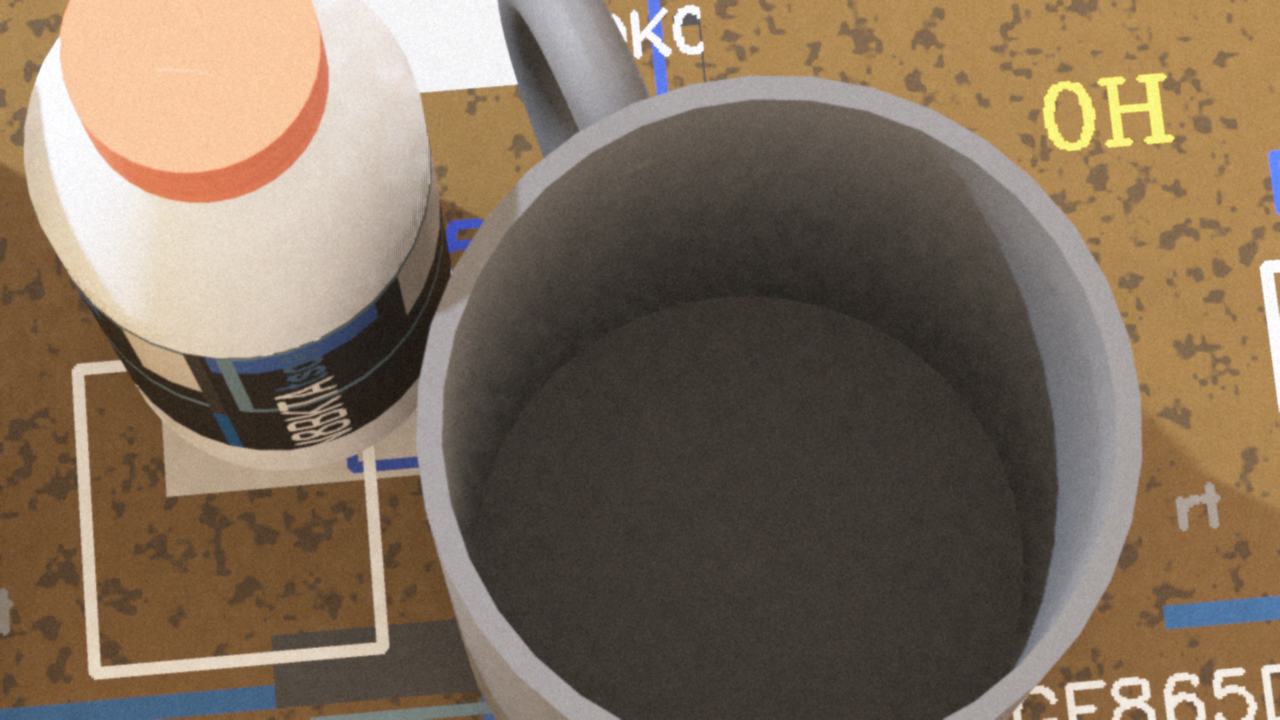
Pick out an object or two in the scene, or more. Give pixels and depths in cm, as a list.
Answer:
- mug (767,405): 52.1 cm

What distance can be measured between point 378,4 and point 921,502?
4.40 inches

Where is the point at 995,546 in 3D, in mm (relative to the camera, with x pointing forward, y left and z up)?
(517, -52, -27)

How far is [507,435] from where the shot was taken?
1.705ft

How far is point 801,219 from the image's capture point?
18.95 inches

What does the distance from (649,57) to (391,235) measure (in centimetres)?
10.6

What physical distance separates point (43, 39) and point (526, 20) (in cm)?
11.3

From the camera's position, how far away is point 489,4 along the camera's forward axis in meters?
0.539

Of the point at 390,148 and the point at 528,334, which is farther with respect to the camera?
the point at 528,334

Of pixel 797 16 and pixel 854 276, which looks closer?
pixel 854 276

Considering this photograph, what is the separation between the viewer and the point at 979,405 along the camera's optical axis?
51.5 centimetres

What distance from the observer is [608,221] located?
0.462 metres

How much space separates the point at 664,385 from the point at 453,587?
0.348ft

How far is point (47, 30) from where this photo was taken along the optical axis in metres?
0.538

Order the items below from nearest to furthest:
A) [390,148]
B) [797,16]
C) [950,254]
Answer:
1. [390,148]
2. [950,254]
3. [797,16]

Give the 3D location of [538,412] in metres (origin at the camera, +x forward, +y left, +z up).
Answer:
(0.521, 0.015, -0.008)

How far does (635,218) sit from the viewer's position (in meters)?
0.469

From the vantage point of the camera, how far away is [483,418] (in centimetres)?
48.4
